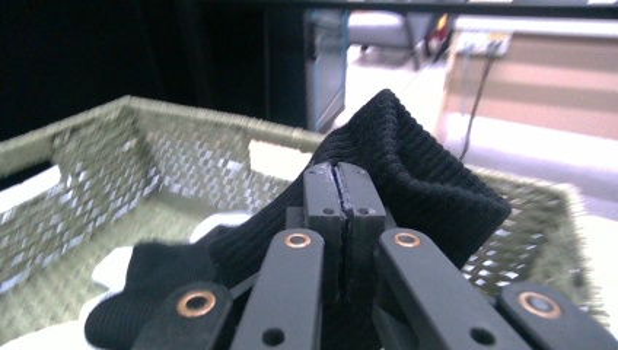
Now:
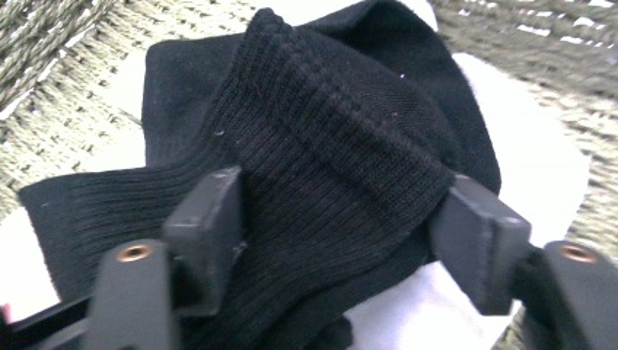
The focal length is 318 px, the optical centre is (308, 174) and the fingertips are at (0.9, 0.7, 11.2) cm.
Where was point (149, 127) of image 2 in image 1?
[130, 277]
